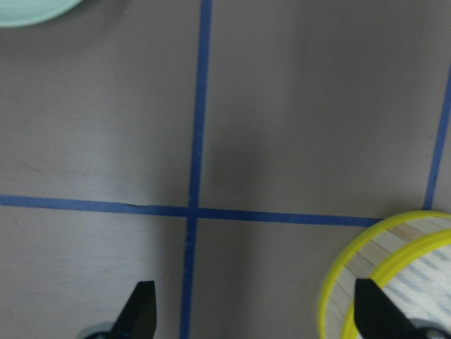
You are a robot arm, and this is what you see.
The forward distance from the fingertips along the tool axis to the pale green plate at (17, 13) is 0.12 m.
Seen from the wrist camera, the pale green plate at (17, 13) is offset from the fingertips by 0.18 m left.
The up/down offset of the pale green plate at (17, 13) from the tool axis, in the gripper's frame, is 0.17 m up.
